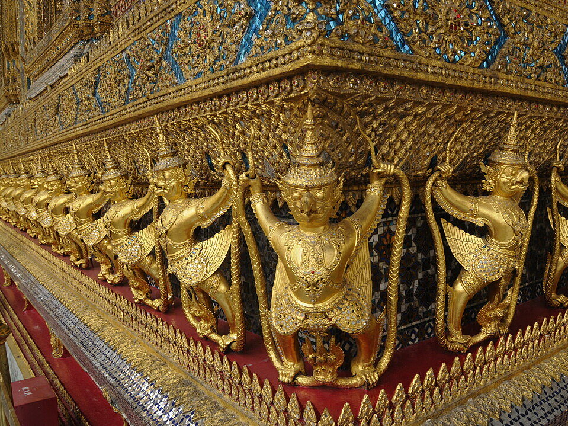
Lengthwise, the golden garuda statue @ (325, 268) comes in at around 3 feet.
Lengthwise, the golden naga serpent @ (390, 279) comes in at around 3 feet.
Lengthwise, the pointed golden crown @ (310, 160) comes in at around 1 foot.
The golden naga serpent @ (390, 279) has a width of 2 feet.
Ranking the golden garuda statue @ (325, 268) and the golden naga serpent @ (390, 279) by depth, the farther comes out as the golden naga serpent.
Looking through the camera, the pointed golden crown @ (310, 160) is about 5 feet away.
